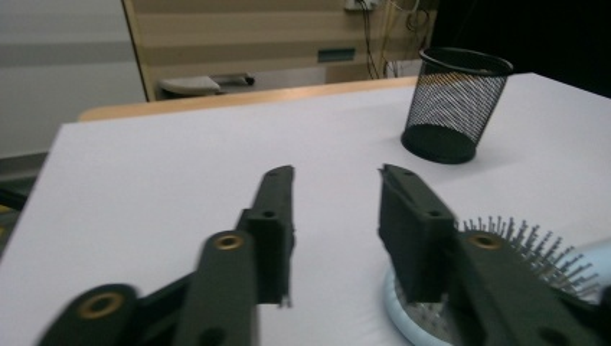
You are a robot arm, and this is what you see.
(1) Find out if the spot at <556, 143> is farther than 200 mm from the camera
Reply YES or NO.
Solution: YES
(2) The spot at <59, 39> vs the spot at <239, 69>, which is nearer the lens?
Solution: The spot at <59, 39>, by the look of it.
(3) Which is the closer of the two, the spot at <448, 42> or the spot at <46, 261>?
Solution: Closer: the spot at <46, 261>
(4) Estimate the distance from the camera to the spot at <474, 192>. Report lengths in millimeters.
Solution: Somewhere near 292 mm.
